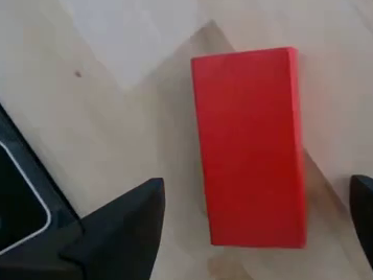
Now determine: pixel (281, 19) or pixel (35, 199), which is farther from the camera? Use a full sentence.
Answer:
Between pixel (281, 19) and pixel (35, 199), the more distant from the lens is pixel (35, 199).
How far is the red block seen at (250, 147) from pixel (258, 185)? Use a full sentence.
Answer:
The estimated distance from pixel (258, 185) to the red block seen at (250, 147) is 0.4in.
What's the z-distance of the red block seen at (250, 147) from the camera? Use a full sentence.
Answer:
Relative to the camera, the red block seen at (250, 147) sits at a depth of 3.8in.
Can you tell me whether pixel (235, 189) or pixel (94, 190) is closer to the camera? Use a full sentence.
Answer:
Between pixel (235, 189) and pixel (94, 190), the one that comes first in depth is pixel (235, 189).
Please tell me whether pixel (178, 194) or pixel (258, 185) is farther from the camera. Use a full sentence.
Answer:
Of pixel (178, 194) and pixel (258, 185), the one with the larger depth is pixel (178, 194).
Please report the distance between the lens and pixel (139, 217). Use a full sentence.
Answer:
The distance between the camera and pixel (139, 217) comes out to 3.4in.
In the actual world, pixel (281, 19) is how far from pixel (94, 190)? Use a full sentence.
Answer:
Measured in 3D, the distance from pixel (281, 19) to pixel (94, 190) is 3.8in.
